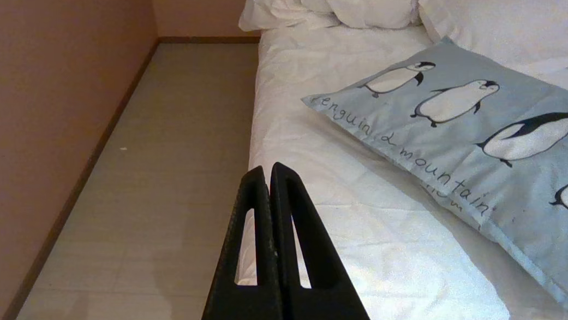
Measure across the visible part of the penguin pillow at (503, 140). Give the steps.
True span ≈ 24.0 cm
Edge pixels: (448, 209), (549, 84)
Apparent span = sqrt((549 - 448)^2 + (209 - 84)^2) = 161 px
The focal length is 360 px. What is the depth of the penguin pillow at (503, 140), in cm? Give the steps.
Depth = focal length * true span / apparent span = 360 * 24.0 / 161 = 53.7 cm
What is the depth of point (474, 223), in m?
0.494
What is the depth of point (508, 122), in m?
0.504
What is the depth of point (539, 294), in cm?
47.9
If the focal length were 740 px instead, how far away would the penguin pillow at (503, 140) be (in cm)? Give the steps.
Depth = focal length * true span / apparent span = 740 * 24.0 / 161 = 110.3 cm
